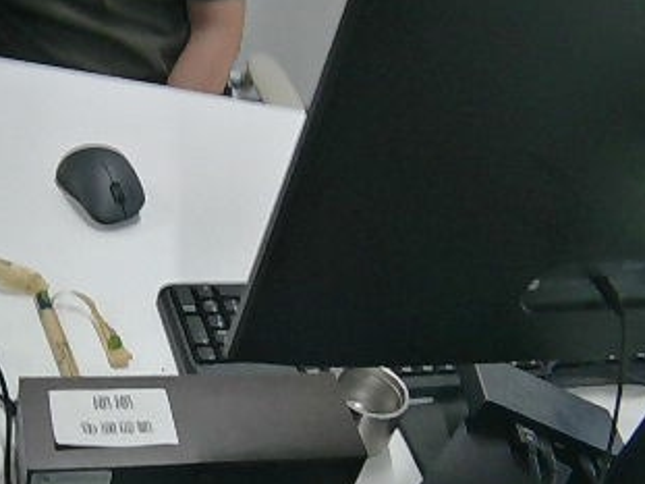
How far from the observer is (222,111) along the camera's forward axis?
109.9 cm

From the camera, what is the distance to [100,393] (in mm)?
619

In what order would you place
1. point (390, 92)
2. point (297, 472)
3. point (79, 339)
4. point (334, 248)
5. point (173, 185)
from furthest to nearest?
point (173, 185) → point (79, 339) → point (297, 472) → point (334, 248) → point (390, 92)

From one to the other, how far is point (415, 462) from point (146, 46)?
0.760 m

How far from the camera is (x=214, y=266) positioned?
0.869 metres

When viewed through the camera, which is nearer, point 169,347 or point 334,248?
point 334,248

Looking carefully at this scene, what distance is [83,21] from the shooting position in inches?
49.28

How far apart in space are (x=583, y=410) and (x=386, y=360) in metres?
0.244

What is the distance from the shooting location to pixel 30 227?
0.847 meters

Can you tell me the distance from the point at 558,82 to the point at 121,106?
652mm

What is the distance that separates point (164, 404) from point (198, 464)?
54 millimetres

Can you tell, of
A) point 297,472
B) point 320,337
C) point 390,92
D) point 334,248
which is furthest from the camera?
point 297,472

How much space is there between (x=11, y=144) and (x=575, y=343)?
0.578 m

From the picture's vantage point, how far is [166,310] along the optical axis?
79.2 centimetres

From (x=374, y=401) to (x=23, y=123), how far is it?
0.498m

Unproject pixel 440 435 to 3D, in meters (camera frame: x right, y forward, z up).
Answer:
(0.092, 0.759, -0.151)

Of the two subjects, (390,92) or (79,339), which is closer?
(390,92)

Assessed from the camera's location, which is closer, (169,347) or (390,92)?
(390,92)

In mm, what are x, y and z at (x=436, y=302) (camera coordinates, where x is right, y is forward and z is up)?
(67, 587, -37)

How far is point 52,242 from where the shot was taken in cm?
83.6

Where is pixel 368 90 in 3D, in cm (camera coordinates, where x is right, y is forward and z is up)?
(2.0, 46.8, 7.1)

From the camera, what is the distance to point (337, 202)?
0.512m

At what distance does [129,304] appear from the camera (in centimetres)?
79.7
